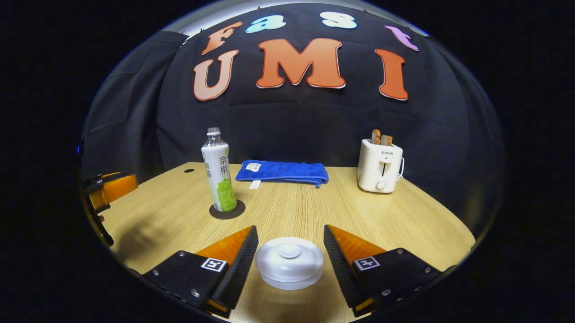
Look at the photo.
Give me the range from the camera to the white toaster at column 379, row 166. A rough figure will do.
The white toaster at column 379, row 166 sits about 38 cm away.
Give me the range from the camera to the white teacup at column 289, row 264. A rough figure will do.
The white teacup at column 289, row 264 sits about 12 cm away.
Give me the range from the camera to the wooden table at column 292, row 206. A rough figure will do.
The wooden table at column 292, row 206 sits about 36 cm away.
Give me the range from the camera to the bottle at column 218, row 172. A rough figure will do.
The bottle at column 218, row 172 sits about 27 cm away.
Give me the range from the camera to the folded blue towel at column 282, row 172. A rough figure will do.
The folded blue towel at column 282, row 172 sits about 55 cm away.
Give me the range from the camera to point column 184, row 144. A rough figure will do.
Point column 184, row 144 sits about 62 cm away.
